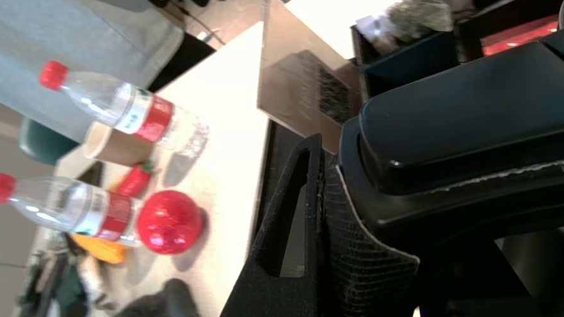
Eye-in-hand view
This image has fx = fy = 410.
what depth is the red ball at
No need to be exact. It may not be in the frame, in which case answer not visible.
0.50 m.

Which is farther out, the spot at column 355, row 47 or the spot at column 406, row 273?
The spot at column 355, row 47.

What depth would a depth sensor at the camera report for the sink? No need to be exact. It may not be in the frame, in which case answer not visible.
not visible

